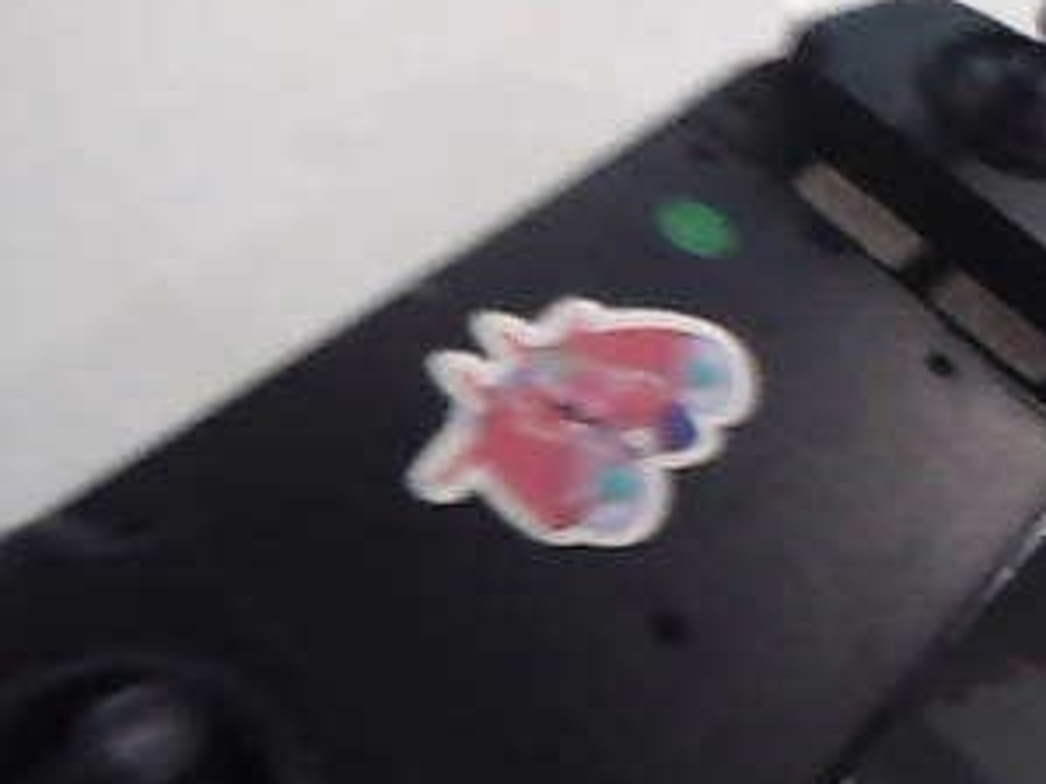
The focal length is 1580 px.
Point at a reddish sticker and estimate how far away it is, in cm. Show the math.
Location: (585, 418)
Opposite edges: (446, 402), (723, 446)
Size in pixels = sqrt((723 - 446)^2 + (446 - 402)^2) = 280 px
Real size ≈ 3.7 cm
Distance from the camera = focal length * real size / size in pixels = 1580 * 3.7 / 280 = 20.9 cm
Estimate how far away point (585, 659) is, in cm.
18.0
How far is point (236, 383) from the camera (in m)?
0.218
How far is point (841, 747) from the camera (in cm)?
18.5
